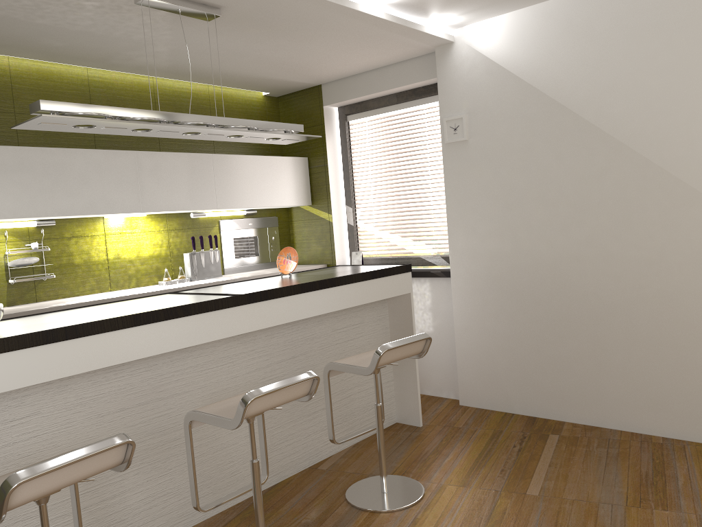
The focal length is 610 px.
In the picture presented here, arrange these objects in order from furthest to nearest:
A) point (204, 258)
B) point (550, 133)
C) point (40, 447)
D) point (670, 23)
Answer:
point (204, 258), point (550, 133), point (670, 23), point (40, 447)

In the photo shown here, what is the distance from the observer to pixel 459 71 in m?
4.33

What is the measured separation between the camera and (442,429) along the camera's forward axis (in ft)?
13.5

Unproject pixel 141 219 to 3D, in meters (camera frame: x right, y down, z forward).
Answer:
(-1.59, -0.33, 4.62)

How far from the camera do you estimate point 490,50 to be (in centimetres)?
416

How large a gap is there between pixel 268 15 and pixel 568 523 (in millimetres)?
3078

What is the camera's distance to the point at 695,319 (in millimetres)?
3517

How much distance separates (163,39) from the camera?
376 centimetres

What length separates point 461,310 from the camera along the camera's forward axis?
453 centimetres

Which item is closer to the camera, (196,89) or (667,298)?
(667,298)

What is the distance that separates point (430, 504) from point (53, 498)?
1750mm

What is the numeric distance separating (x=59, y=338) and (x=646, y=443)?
10.6 feet

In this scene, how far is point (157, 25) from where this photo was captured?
11.5ft

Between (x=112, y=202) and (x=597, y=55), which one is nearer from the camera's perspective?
(x=597, y=55)

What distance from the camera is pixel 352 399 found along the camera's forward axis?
157 inches

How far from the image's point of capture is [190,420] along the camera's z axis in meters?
2.49

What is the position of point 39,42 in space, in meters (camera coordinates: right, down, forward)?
(-1.87, -1.32, 3.64)

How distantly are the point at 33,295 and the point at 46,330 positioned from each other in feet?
6.37

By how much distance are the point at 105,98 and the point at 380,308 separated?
250 cm

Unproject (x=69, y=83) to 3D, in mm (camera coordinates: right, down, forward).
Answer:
(-1955, -1250, 4224)

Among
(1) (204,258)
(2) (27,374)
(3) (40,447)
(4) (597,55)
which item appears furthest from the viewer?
(1) (204,258)

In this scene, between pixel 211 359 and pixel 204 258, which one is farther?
pixel 204 258

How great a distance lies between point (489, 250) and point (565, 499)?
182 cm
